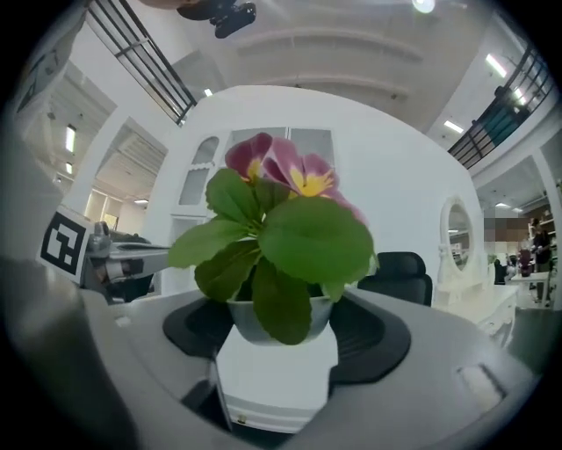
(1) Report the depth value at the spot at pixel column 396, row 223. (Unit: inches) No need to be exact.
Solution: Roughly 29 inches.
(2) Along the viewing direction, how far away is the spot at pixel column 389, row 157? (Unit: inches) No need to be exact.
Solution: Roughly 34 inches.
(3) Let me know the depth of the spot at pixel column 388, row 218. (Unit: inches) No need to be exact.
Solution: Roughly 29 inches.
